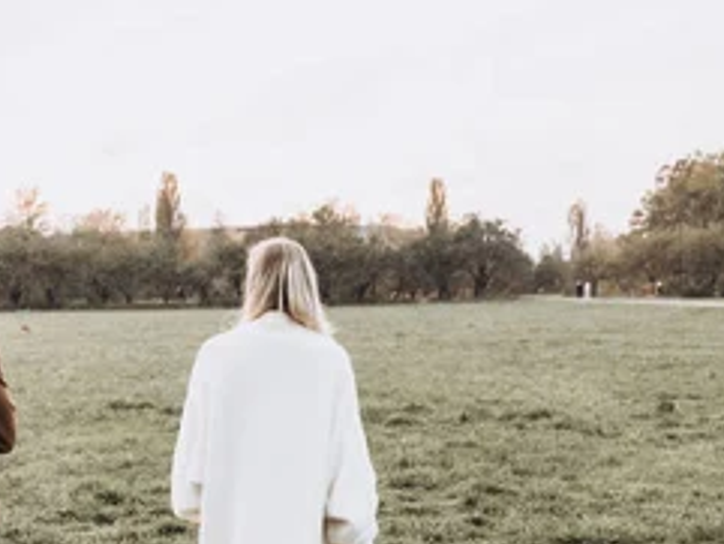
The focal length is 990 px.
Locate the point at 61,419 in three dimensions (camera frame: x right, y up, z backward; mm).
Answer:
(-4736, -2321, -14912)

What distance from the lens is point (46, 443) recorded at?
506 inches

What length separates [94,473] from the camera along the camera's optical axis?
1101cm

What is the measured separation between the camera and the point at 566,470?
11.9 meters

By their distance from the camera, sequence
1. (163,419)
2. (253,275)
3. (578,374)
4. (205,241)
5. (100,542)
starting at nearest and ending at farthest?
(253,275), (100,542), (163,419), (578,374), (205,241)

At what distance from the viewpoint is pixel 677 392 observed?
18.4 m

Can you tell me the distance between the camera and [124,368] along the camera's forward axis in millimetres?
22642

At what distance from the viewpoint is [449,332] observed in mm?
36668

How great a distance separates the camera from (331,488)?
3.99m

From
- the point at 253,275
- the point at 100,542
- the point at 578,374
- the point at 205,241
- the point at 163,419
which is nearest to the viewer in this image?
the point at 253,275

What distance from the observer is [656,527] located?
930 centimetres

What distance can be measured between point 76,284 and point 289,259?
69566 mm

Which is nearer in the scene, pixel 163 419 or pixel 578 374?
pixel 163 419

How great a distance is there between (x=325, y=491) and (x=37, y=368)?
20443 mm

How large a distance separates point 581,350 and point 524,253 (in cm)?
5635

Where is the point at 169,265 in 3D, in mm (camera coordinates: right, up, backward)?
(-14490, 438, -72711)

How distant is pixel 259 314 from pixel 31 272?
227ft

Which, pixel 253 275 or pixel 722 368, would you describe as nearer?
pixel 253 275

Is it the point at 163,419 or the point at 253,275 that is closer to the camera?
the point at 253,275

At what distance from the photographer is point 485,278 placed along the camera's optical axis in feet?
268

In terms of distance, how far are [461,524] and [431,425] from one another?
5466mm

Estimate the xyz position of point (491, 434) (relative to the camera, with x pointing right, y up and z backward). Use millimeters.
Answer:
(1740, -2284, -14116)

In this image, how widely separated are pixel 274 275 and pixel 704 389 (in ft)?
53.3
